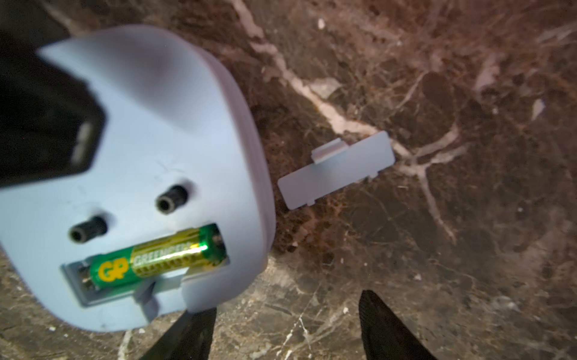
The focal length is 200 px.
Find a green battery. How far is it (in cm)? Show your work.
Location: (193, 248)
Endpoints: (83, 270), (222, 244)
Size in pixels = √((222 - 83)² + (270 - 244)²) = 141 px
Real size ≈ 4.9 cm
Depth = focal length · real size / size in pixels = 200 · 4.9 / 141 = 7.0 cm
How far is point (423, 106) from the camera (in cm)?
9.6
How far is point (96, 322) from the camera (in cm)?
7.3
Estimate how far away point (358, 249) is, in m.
0.111
